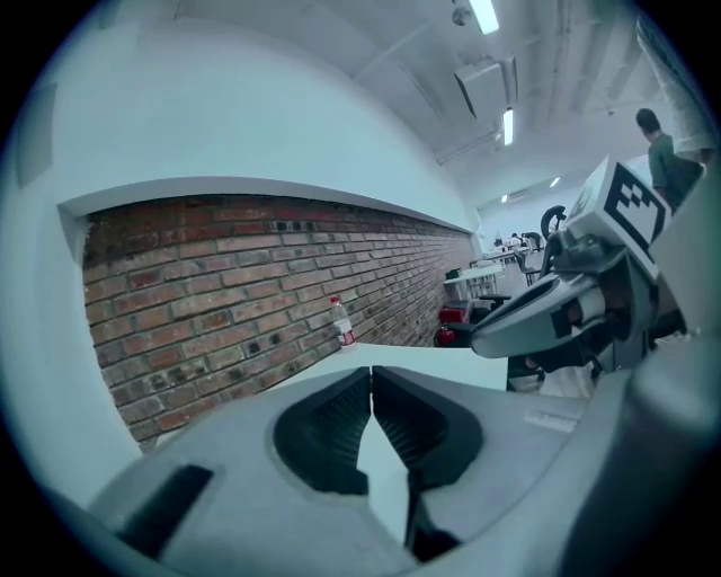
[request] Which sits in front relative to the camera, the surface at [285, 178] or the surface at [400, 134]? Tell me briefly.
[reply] It's the surface at [285, 178].
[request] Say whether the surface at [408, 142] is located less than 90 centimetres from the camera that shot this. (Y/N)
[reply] N
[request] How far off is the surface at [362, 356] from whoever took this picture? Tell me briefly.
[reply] Approximately 58 centimetres.
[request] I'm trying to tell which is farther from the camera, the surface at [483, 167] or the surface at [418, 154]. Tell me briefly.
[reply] That would be the surface at [483, 167].
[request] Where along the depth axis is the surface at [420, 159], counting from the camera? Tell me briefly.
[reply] Depth: 177 centimetres.
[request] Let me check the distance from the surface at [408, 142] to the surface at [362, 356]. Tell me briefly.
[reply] approx 233 centimetres
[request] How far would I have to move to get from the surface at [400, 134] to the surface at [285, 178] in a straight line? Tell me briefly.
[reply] Roughly 183 centimetres.
